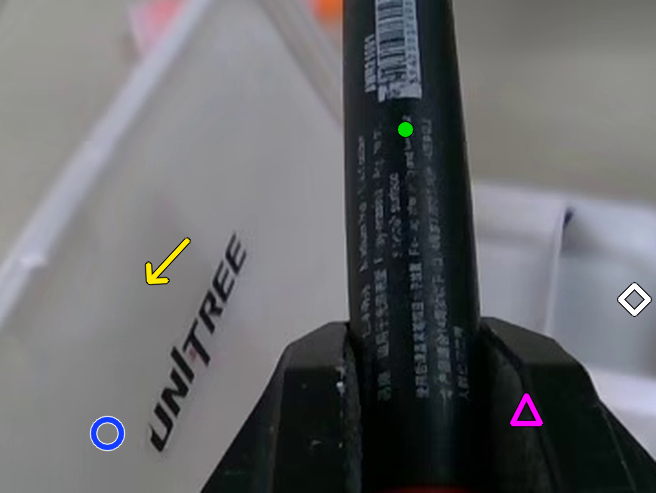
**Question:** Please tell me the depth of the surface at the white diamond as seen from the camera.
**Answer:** 21.3 cm

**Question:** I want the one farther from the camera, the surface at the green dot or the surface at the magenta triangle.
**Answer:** The surface at the green dot

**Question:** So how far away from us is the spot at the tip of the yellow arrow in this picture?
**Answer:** 14.3 cm

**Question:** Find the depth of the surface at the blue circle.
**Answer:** 12.9 cm

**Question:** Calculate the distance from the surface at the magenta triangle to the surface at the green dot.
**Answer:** 4.4 cm

